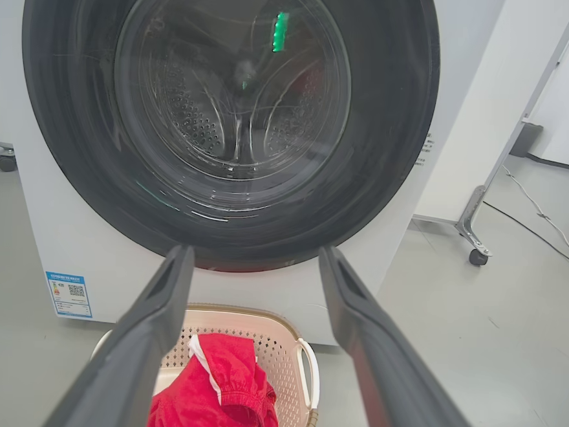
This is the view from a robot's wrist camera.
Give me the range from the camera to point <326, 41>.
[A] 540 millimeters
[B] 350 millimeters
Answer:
[B] 350 millimeters
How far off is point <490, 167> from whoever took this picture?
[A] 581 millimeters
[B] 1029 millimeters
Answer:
[B] 1029 millimeters
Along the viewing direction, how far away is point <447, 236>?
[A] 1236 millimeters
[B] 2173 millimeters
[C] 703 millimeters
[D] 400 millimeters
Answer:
[A] 1236 millimeters
